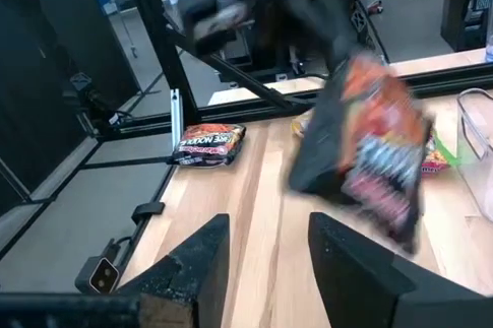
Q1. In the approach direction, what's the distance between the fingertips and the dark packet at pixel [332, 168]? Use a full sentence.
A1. Depth-wise, along the approach, the dark packet at pixel [332, 168] lies in front of the fingers by 8.2 cm.

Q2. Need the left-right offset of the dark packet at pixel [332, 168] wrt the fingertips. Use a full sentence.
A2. The left/right displacement of the dark packet at pixel [332, 168] relative to the tool tip is 4.5 cm right.

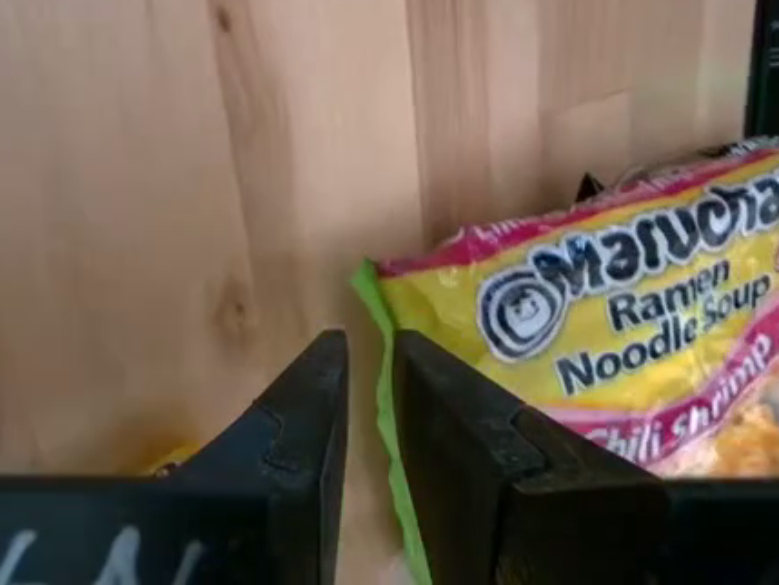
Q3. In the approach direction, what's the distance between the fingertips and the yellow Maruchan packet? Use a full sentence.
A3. Depth-wise, along the approach, the yellow Maruchan packet lies in front of the fingers by 2.4 cm.

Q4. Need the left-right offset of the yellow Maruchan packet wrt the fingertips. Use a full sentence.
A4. The left/right displacement of the yellow Maruchan packet relative to the tool tip is 6.0 cm right.

